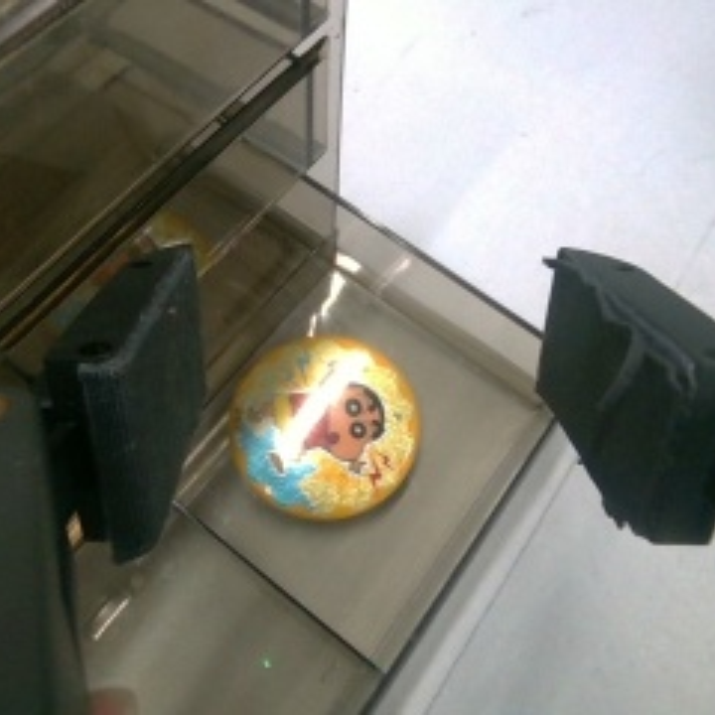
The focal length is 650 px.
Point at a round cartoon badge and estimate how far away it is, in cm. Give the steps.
Pixel: (323, 409)
Edge pixels: (233, 429), (418, 429)
Size in pixels = 418 - 233 = 185 px
Physical size: about 4.3 cm
Depth = focal length * physical size / size in pixels = 650 * 4.3 / 185 = 15.1 cm
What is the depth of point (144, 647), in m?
0.133
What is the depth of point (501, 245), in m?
0.177
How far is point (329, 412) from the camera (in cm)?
14.9
